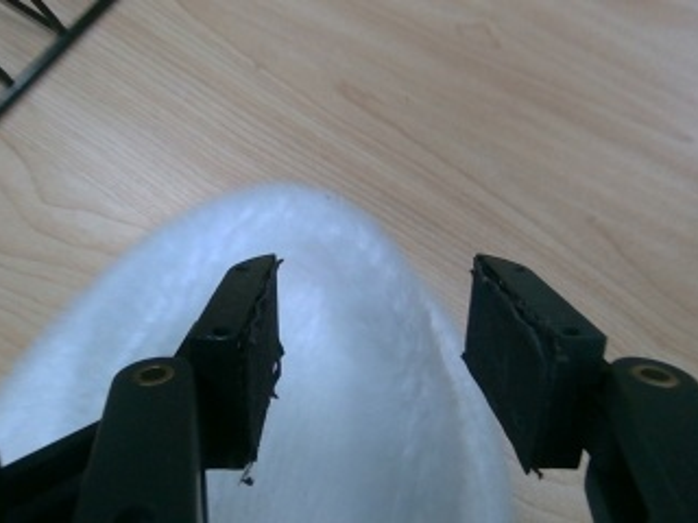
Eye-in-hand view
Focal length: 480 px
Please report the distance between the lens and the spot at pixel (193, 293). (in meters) 0.171 m.
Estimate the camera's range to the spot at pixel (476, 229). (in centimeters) 18.5 cm.
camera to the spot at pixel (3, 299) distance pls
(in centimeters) 16.9 cm.
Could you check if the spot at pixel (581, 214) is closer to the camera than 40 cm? Yes.
